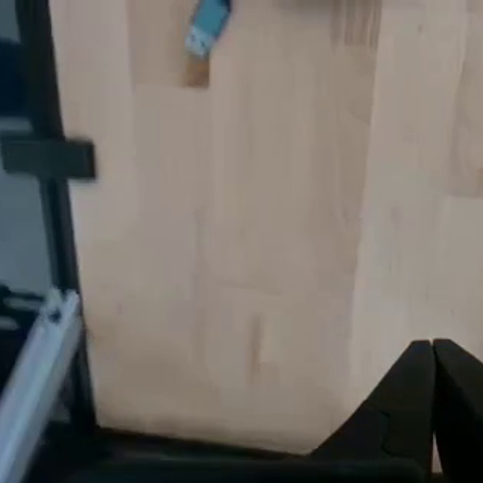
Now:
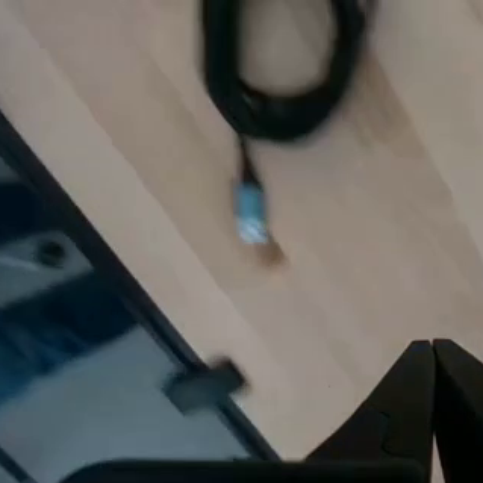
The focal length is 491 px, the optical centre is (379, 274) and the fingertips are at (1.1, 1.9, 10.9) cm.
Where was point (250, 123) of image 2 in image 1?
out of view
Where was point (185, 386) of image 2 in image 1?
[27, 147]
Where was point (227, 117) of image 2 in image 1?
out of view
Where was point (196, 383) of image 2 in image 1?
[40, 148]
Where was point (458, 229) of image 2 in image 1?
[360, 151]
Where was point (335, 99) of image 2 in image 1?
out of view
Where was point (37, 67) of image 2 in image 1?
out of view
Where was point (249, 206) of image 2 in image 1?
[209, 20]
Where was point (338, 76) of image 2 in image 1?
out of view
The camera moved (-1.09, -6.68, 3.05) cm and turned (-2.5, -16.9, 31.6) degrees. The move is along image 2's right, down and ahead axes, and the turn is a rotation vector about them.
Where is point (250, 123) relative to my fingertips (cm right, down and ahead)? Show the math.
Same point in image 1: out of view, so can't triangulate
Estimated depth ≈ 21.9 cm
Right of the camera = (x - centre x) * depth / focal length = (250 - 379) * 21.9 / 491 = -5.8 cm
Down from the camera = (y - centre y) * depth / focal length = (123 - 274) * 21.9 / 491 = -6.7 cm
Offset = (right, down, depth) - fingertips = (-5.8, -6.7, 21.9) - (1.1, 1.9, 10.9) = (-6.9, -8.6, 11.0) cm
Would closing now pinch that exact spot? no
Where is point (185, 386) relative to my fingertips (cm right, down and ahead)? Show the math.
Same point in image 1: (27, 147)
Lens distortion: small
Corrected for the turn = (27, 147) rotated by (2.5, 16.9, -31.6) degrees = (190, 285)
Disparity in y = 285 - 386 = -101 px
Pixels from centre = 285 - 274 = 11 px
Depth = (focal length * move down - pixels from centre * move ahead) / disparity = (491 * (-6.68) - 11 * 3.05) / (-101) = (-3279.88 - 33.55) / (-101) = -3313.43 / (-101) = 32.8 cm
Right of the camera ≈ -13.1 cm
Down from the camera ≈ 7.6 cm
Offset = (right, down, depth) - fingertips = (-13.1, 7.6, 32.8) - (1.1, 1.9, 10.9) = (-14.2, 5.7, 21.9) cm
Would closing now pinch that exact spot? no
